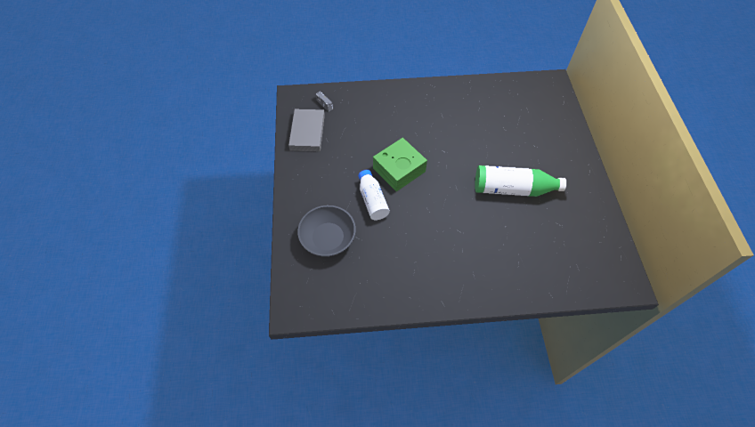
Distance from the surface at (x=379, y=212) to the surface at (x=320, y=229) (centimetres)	14 cm
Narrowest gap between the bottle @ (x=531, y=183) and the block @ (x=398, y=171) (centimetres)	12 cm
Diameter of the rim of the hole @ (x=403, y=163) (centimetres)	4 cm
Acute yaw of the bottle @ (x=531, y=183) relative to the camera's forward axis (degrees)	85 degrees
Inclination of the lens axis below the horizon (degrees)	59 degrees
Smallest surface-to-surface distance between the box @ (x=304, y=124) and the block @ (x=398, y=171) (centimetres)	14 cm
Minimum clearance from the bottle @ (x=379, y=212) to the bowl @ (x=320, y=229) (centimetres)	4 cm
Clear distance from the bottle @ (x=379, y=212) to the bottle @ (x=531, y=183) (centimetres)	21 cm
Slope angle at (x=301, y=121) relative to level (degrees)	0 degrees
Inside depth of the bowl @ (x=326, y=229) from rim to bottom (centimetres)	3 cm
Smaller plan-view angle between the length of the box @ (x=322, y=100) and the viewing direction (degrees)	40 degrees
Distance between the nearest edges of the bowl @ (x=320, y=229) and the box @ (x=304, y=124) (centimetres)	18 cm
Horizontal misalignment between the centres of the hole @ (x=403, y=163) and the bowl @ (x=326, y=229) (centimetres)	24 cm
